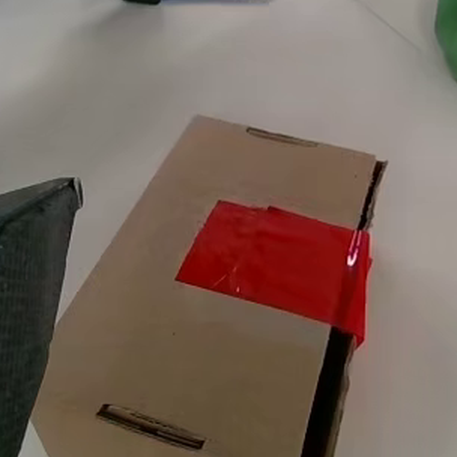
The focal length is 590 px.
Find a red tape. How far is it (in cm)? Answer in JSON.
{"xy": [278, 254], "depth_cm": 23.0}
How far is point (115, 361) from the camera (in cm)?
19.3
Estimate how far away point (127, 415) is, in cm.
18.1
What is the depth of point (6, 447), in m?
0.07
